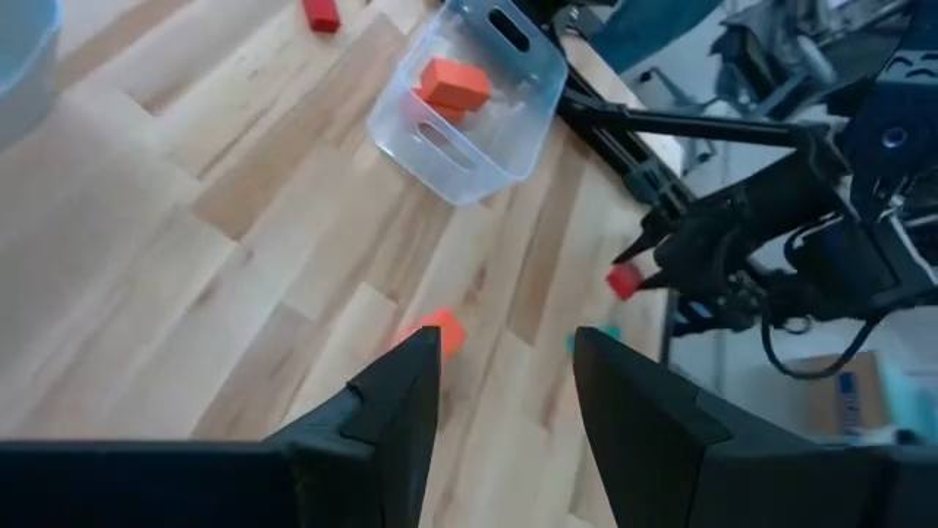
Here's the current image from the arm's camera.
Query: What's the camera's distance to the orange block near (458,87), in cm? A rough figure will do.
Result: Depth: 44 cm.
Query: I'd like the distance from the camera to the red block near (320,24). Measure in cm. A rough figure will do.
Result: 42 cm, roughly.
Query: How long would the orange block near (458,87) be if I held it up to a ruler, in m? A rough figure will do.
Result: Somewhere around 0.07 m.
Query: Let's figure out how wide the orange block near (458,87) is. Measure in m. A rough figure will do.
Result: I'd put it at 0.04 m.
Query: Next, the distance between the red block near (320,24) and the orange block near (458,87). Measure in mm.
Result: 132 mm
